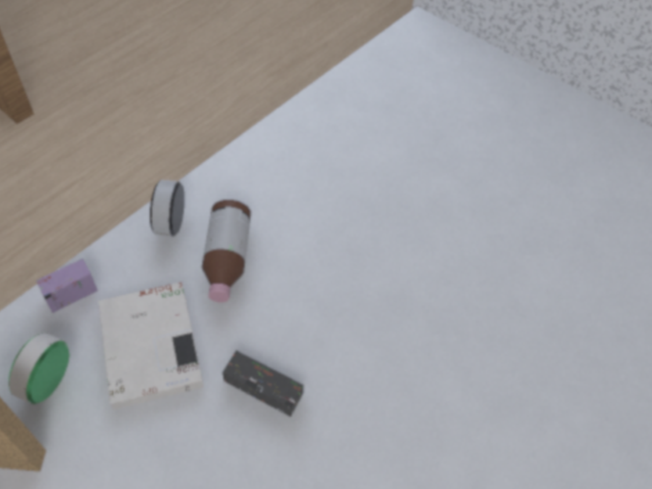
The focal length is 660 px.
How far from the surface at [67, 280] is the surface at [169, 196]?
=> 187mm.
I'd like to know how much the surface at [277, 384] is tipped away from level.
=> 0°.
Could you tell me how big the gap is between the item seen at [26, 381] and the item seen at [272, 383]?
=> 206mm.
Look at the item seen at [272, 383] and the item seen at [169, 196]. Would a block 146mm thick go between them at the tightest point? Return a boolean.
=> True
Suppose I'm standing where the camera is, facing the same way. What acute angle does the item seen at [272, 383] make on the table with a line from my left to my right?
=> 26°.
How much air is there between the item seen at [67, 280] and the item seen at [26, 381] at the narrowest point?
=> 61mm.
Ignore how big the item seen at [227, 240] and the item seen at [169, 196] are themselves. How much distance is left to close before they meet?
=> 47mm.
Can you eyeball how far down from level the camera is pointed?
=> 56°.
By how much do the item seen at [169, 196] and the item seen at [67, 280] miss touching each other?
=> 107mm.
